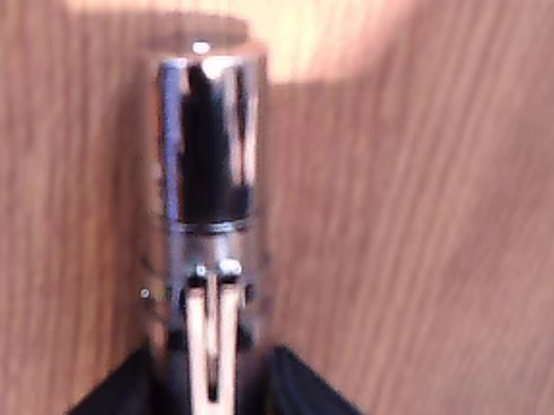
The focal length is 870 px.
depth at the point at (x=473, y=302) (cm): 13.4
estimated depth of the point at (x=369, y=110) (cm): 12.1
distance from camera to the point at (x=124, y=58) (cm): 11.4
